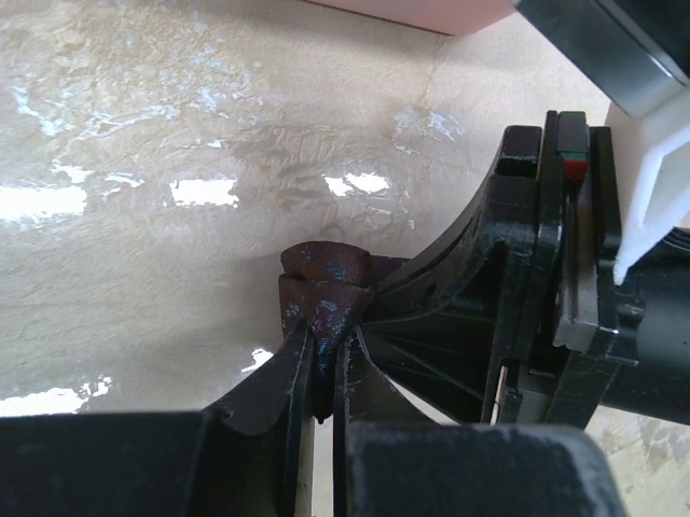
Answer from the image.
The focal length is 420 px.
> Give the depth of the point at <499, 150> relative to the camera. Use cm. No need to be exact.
12
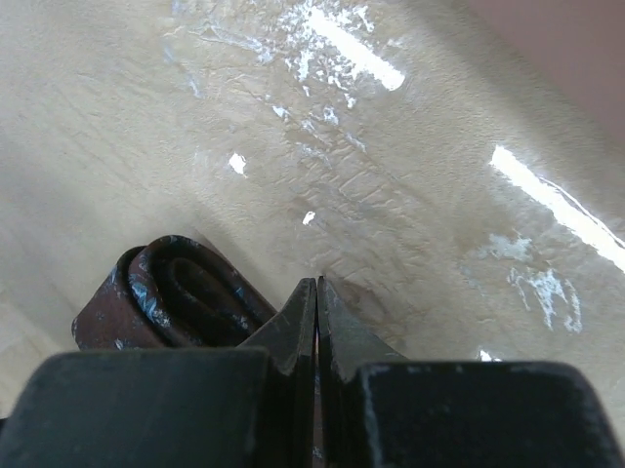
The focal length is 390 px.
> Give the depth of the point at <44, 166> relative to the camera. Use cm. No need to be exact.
19
